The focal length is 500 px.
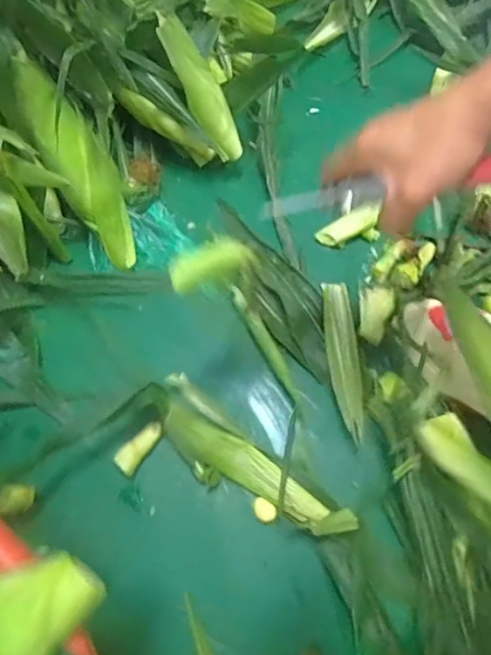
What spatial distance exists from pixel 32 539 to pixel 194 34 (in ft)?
1.912

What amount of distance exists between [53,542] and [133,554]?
74 mm

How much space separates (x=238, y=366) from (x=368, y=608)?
260mm

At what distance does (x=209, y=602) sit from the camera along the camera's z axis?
0.460 metres

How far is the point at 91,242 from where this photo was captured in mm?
598

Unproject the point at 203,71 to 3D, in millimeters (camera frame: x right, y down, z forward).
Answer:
(-47, -291, 579)

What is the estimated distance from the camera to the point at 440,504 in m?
0.441

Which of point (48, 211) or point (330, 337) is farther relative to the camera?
point (48, 211)

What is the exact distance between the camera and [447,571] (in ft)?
1.385

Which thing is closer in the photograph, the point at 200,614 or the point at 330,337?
the point at 200,614

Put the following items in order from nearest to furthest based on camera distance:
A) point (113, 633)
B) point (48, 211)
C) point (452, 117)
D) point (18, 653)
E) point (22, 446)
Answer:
point (18, 653) < point (452, 117) < point (113, 633) < point (22, 446) < point (48, 211)

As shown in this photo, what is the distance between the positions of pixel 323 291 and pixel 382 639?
1.118 feet

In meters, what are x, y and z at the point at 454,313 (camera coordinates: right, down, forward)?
(0.180, -0.012, 0.429)

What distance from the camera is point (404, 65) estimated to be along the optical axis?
0.710 metres

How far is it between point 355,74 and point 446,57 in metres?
0.124

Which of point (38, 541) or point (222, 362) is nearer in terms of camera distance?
point (38, 541)

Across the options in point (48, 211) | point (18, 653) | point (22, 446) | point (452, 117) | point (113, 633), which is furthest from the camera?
point (48, 211)

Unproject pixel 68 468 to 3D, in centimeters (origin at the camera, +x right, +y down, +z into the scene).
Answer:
(-17.2, 13.8, 49.7)

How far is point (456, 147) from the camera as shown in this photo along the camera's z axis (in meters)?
0.302

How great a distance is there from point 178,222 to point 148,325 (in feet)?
0.459

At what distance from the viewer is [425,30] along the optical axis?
0.706 meters

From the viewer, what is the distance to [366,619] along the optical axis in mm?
440

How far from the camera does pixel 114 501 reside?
0.492 m
